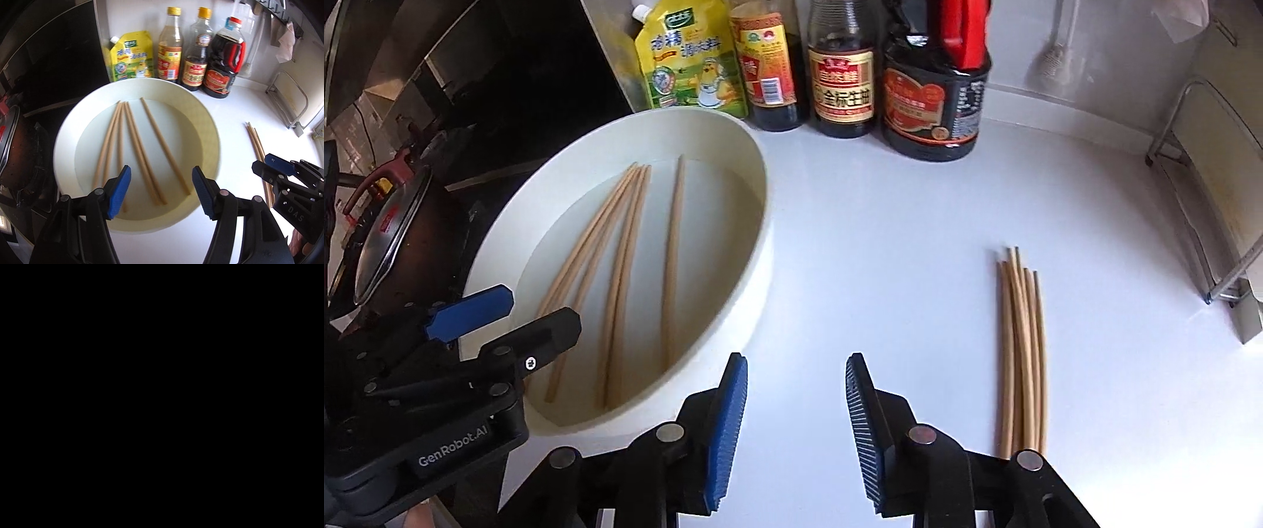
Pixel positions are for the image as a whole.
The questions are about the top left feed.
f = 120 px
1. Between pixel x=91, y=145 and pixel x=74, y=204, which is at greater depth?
pixel x=91, y=145
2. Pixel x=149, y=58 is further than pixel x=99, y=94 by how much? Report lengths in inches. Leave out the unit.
2.7
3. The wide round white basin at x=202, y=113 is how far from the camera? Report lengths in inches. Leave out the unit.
8.8
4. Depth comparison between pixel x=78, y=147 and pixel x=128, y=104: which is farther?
pixel x=128, y=104
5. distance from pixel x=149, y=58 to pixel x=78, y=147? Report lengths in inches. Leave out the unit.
11.9
